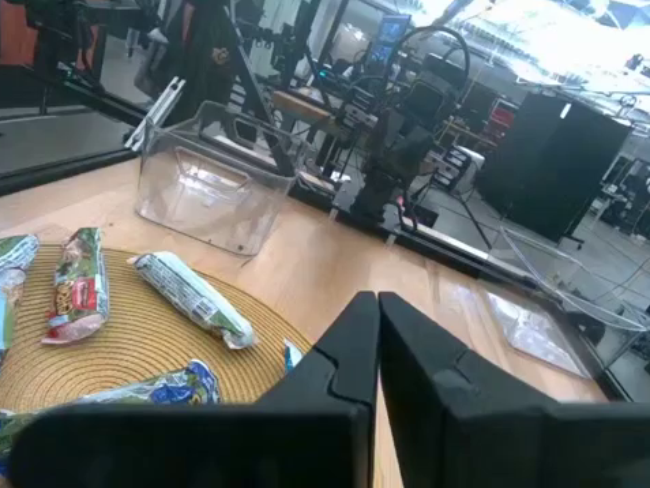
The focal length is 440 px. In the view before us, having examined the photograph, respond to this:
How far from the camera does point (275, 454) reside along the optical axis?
35 mm

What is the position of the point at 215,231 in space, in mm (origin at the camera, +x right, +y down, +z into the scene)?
(-122, -14, 497)

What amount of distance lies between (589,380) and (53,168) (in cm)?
72.0

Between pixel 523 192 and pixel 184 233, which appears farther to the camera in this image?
pixel 523 192

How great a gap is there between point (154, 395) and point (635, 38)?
18.778 ft

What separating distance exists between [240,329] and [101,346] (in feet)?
0.319

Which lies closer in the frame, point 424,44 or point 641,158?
point 424,44

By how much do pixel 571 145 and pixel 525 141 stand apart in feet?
1.482

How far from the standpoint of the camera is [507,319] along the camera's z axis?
0.627 meters

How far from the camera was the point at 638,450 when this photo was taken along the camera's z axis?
0.108 ft

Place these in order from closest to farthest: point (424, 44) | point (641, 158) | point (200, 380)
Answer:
1. point (200, 380)
2. point (424, 44)
3. point (641, 158)

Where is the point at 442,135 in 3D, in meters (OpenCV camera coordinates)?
(0.155, -0.143, 0.574)

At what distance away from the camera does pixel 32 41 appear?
76.5cm

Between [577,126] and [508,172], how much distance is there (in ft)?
2.577

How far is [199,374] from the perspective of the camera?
29.0cm

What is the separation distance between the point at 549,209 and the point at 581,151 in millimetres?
646

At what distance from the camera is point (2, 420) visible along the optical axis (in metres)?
0.201

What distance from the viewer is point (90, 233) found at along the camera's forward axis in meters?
0.375

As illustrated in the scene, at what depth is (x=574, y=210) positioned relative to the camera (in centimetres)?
451.0

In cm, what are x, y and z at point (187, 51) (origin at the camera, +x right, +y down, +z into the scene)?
(-22.7, -31.8, 72.8)

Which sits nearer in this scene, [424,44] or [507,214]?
[424,44]

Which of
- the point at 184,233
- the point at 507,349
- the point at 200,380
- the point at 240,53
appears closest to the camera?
the point at 200,380

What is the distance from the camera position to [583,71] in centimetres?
456.5
